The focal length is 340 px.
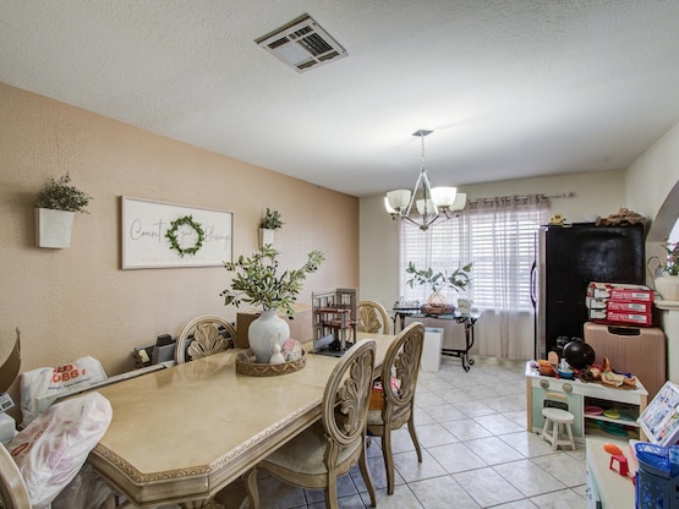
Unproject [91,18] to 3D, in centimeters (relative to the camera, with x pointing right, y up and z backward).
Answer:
(-102, 96, -138)

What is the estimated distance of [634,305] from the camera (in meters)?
2.71

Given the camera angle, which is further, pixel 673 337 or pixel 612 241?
pixel 612 241

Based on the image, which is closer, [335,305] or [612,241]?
[335,305]

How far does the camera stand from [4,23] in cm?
140

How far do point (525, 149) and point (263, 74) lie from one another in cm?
250

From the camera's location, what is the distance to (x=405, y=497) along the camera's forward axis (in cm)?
197

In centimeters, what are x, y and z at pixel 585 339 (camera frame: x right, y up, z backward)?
(205, -71, -282)

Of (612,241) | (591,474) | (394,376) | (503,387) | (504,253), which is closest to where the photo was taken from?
(591,474)

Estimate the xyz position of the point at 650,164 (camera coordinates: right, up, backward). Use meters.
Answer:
(2.82, 0.82, -3.07)

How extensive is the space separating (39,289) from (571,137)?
13.1 ft

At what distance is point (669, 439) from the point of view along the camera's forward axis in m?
1.25

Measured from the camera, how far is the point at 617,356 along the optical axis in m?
2.70

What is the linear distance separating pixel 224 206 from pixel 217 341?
1365 millimetres

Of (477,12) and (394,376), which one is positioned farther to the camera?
(394,376)

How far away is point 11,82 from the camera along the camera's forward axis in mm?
1874

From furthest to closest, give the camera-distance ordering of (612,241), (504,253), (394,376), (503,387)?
(504,253) → (503,387) → (612,241) → (394,376)

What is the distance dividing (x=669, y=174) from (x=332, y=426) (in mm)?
3173

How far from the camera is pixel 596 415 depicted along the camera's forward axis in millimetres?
2499

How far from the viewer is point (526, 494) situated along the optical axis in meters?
1.97

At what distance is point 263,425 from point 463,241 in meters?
3.97

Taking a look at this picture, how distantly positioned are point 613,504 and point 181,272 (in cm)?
291

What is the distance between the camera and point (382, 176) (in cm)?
414
